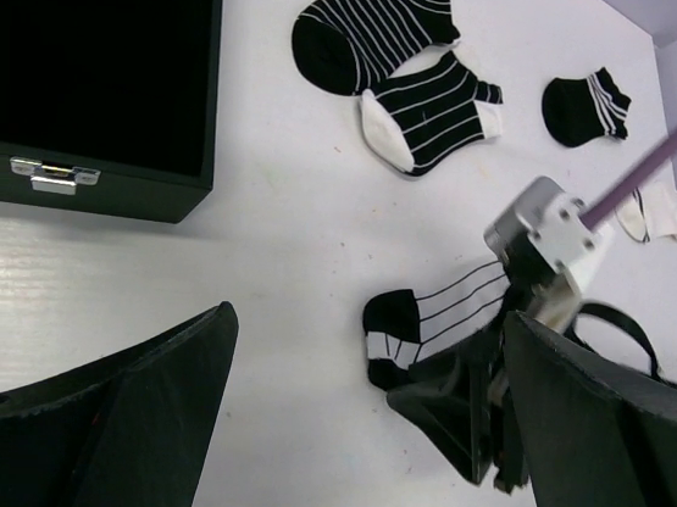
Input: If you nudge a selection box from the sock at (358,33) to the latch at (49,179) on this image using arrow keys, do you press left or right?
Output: left
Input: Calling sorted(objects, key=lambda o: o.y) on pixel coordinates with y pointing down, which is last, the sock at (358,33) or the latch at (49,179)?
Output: the latch
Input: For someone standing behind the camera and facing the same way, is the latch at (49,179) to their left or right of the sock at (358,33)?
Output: left
